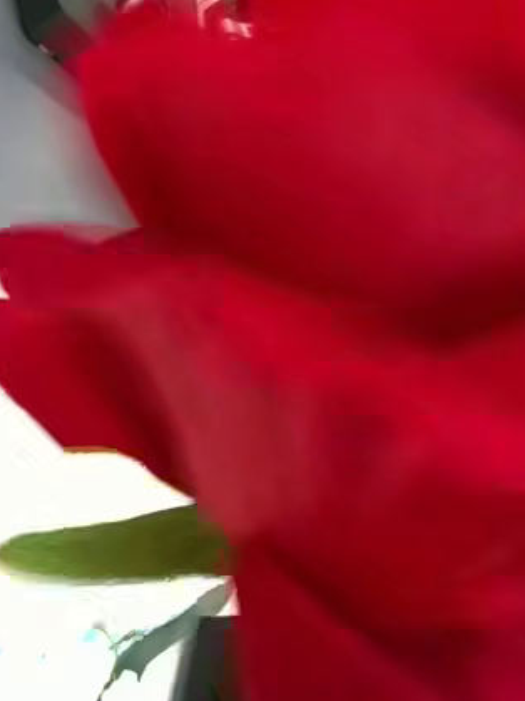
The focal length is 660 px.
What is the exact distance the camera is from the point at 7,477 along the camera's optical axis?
44.4 cm

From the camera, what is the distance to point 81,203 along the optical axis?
86.52 inches

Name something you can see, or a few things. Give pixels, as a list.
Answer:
- bloom [387, 393]

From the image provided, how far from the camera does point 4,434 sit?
45.8cm

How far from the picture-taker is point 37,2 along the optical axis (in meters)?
2.334

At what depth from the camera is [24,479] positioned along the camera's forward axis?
456 mm

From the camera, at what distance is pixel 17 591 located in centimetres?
41.3

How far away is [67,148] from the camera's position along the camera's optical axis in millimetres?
2275

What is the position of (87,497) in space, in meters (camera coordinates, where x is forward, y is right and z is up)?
(0.501, -0.129, -0.108)

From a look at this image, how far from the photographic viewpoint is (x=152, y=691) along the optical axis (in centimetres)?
32.5
